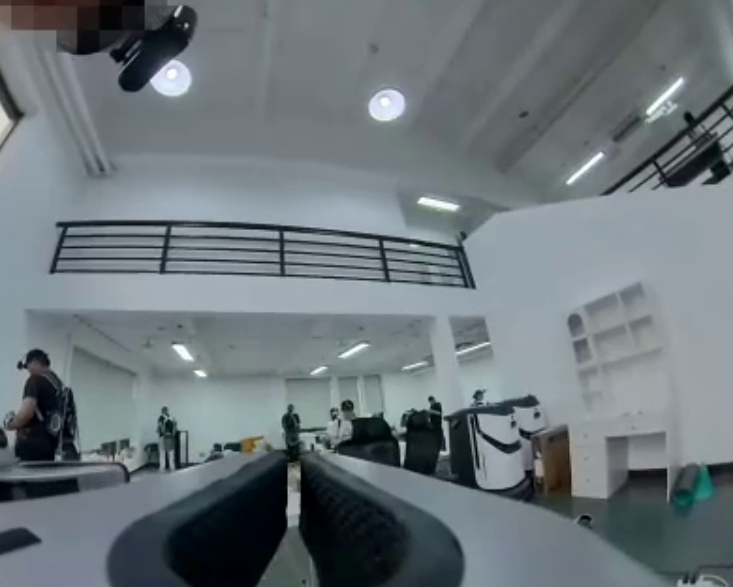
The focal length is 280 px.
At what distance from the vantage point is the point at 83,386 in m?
3.192

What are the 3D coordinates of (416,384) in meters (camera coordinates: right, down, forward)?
(1.512, 2.635, 8.184)

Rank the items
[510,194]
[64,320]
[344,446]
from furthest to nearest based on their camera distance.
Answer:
[510,194] → [64,320] → [344,446]

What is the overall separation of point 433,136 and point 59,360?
7.842 m

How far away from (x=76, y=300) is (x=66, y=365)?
139.3 centimetres

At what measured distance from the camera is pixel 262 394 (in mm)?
6925

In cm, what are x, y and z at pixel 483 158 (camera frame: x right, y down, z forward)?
(293.7, -323.4, 663.7)

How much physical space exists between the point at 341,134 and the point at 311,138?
0.636m

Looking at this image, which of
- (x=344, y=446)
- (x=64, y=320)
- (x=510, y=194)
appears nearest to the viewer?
(x=344, y=446)

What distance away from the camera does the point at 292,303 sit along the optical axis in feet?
10.778

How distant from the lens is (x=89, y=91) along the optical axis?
254.7cm

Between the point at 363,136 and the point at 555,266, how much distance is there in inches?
158.57

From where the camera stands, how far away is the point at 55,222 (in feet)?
7.456

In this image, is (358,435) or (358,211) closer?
(358,435)

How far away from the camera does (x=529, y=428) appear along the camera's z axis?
3044mm

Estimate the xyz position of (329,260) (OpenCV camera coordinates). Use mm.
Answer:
(-508, -470, 3994)

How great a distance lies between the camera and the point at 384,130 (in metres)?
5.409

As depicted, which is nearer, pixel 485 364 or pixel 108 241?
pixel 108 241

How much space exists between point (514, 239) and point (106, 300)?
210.48 inches

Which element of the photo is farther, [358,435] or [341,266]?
[341,266]

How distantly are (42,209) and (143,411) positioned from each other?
5.753m

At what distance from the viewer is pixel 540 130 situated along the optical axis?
5838 mm

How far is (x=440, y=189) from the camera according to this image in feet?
18.668
